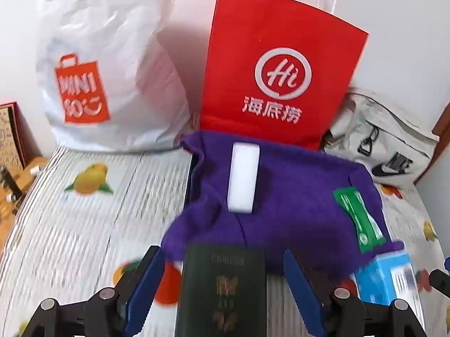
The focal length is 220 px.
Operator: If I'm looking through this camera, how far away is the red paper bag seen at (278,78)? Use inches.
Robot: Depth: 11.3in.
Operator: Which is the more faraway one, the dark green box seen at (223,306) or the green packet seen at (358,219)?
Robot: That would be the green packet.
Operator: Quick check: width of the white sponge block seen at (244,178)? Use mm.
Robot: Probably around 33mm.
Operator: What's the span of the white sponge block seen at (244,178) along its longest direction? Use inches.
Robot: Roughly 3.3in at its longest.
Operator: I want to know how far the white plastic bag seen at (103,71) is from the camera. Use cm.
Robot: Around 19.4cm.
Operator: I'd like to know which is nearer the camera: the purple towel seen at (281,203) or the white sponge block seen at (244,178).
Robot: The white sponge block is the nearer one.
